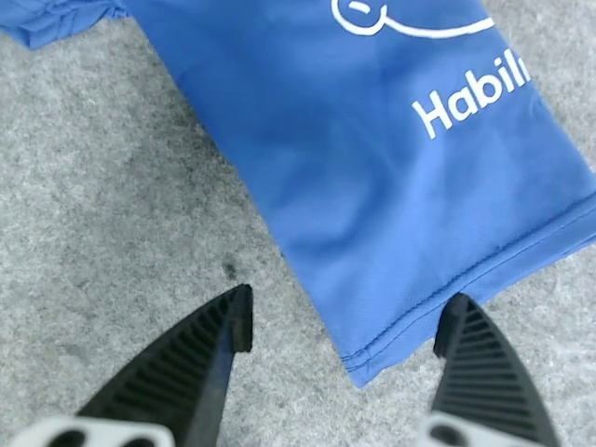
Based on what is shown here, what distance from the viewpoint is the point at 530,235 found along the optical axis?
211 millimetres

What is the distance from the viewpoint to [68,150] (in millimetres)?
192

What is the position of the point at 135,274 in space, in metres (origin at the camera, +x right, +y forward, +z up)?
(-0.076, 0.190, -0.023)

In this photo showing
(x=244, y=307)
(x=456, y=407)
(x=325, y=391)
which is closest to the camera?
(x=456, y=407)

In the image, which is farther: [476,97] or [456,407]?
[476,97]

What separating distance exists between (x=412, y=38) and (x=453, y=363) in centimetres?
17.4

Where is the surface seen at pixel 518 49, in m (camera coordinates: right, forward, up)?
(0.114, 0.225, 0.093)

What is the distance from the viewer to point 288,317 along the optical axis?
0.198 metres

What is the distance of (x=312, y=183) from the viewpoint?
0.652ft

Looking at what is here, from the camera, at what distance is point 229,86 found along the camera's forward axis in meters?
0.199

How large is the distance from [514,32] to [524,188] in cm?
8.6

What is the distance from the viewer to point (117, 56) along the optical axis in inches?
7.80

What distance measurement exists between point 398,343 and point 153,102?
16.3cm

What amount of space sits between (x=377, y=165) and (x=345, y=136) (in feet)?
0.069

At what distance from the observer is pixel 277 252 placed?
0.655 ft

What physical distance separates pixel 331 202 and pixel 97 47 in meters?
0.131

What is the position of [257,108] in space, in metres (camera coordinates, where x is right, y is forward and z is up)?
(-0.022, 0.200, 0.055)

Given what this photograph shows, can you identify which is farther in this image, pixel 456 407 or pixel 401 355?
pixel 401 355

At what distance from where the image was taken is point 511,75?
0.218 metres

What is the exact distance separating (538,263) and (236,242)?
0.151 m

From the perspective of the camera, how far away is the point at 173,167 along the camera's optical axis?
197 millimetres

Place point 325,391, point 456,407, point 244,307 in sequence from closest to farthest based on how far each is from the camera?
point 456,407
point 244,307
point 325,391

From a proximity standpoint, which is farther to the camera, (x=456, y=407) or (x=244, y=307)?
(x=244, y=307)
